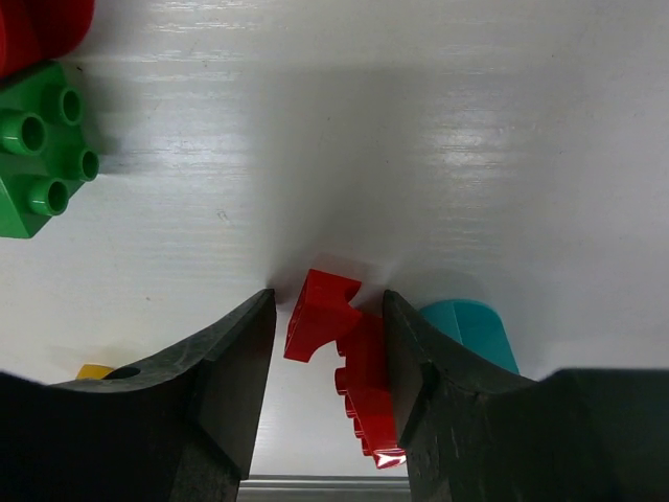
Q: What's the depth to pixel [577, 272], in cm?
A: 14.0 cm from the camera.
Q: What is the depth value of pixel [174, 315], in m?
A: 0.158 m or so.
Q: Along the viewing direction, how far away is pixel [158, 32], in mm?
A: Somewhere near 95 mm.
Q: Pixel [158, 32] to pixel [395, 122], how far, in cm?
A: Best guess: 6.1 cm.
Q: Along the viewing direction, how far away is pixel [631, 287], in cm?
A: The depth is 14.4 cm.
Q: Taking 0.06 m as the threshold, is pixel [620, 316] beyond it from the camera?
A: yes
